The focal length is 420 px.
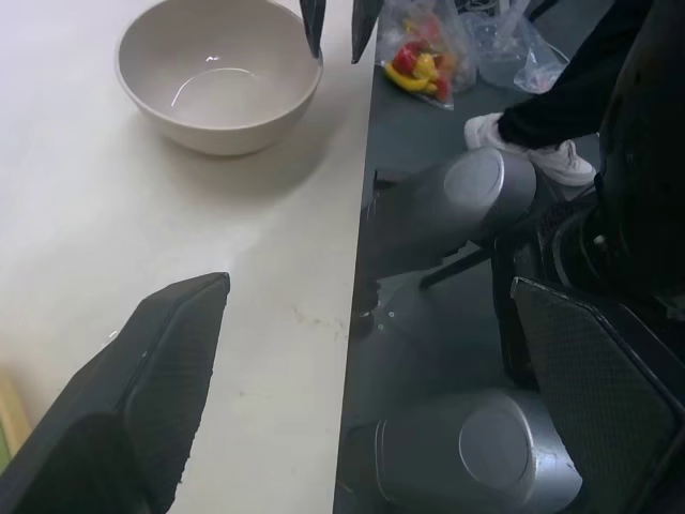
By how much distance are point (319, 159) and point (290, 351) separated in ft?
0.457

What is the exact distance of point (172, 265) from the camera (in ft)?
0.842

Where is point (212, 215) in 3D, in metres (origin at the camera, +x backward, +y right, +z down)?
(-0.273, -0.085, -0.028)

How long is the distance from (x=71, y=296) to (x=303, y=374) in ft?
0.476

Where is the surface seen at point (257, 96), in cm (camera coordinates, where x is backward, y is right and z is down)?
(-31.6, -6.4, -12.2)

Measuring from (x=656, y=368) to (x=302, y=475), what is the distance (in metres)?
0.188

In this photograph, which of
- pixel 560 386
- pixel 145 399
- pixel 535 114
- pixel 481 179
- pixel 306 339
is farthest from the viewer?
pixel 535 114

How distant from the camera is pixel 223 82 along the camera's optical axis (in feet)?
1.042

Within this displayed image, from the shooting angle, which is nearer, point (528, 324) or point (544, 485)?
point (528, 324)

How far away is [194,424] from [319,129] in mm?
266

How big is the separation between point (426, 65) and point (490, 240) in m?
0.891

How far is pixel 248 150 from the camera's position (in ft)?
0.924

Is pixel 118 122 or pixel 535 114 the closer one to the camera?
pixel 118 122

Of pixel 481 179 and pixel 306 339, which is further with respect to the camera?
pixel 481 179

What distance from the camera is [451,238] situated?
0.417m

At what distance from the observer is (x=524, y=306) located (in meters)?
0.100

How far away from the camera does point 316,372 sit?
0.769 ft

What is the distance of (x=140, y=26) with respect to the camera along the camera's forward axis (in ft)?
0.895

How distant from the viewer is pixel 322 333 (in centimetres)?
24.4

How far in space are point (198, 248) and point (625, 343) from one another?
23.9cm

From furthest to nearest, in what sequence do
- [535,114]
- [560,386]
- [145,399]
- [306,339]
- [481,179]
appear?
[535,114] → [481,179] → [306,339] → [560,386] → [145,399]

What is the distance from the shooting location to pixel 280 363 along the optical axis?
235 mm

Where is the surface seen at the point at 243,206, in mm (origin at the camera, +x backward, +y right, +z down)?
(-277, -65, -34)
